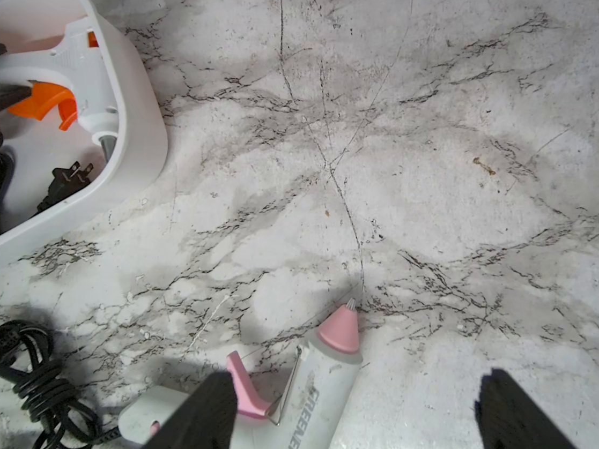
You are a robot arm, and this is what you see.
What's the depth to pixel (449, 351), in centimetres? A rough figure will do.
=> 25 centimetres
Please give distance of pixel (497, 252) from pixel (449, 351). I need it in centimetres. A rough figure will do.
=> 7 centimetres
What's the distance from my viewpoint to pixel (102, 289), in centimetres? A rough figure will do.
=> 34 centimetres
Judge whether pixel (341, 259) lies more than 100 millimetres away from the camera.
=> yes
